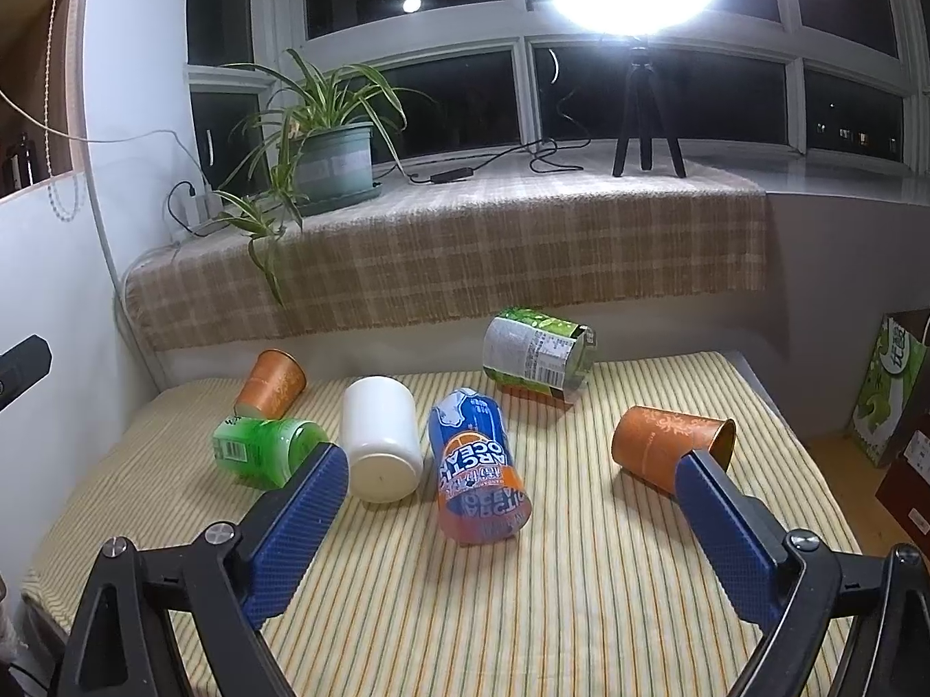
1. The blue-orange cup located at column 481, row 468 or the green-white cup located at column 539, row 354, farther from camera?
The green-white cup
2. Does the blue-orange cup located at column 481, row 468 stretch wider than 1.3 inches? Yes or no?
Yes
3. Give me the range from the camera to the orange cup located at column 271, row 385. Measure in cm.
42.6 centimetres
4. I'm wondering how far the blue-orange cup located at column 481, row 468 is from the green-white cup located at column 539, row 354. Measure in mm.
150 millimetres
